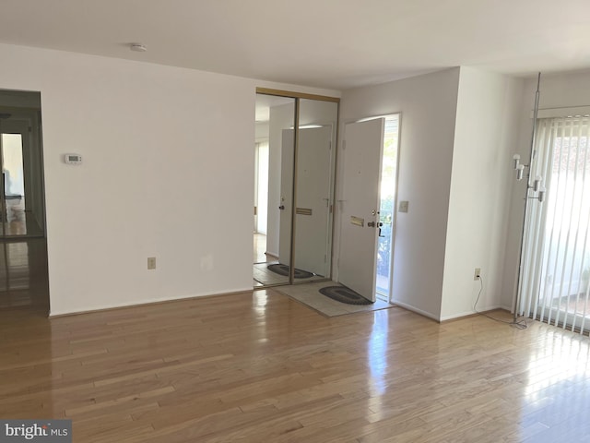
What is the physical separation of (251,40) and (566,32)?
2.23 metres

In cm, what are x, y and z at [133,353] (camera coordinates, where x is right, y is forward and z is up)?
(-126, 327, -103)

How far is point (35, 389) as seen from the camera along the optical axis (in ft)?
8.80

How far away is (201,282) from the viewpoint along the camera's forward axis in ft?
15.5

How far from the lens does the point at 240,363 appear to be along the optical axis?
3158 mm

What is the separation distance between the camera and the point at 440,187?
4.15 metres

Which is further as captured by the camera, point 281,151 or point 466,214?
point 281,151

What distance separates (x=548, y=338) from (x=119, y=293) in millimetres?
4172

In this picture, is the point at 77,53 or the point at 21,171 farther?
the point at 21,171

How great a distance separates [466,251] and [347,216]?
4.92 ft

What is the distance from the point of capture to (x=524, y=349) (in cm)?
361

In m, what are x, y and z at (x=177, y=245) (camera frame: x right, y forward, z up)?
(-1.27, 4.53, -0.26)

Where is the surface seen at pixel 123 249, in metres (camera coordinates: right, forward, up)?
(-1.73, 4.25, -0.28)

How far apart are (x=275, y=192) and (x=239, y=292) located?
7.20ft

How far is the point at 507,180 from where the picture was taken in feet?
14.7

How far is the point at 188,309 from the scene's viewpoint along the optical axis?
170 inches

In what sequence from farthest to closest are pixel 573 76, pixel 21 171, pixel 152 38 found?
pixel 21 171
pixel 573 76
pixel 152 38

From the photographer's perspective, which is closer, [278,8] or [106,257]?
[278,8]

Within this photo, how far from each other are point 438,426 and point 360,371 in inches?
29.6

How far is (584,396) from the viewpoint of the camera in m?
2.85

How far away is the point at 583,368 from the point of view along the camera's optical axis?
3.26m

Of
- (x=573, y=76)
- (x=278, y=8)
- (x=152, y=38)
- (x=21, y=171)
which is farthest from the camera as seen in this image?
(x=21, y=171)

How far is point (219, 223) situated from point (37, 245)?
15.7 ft
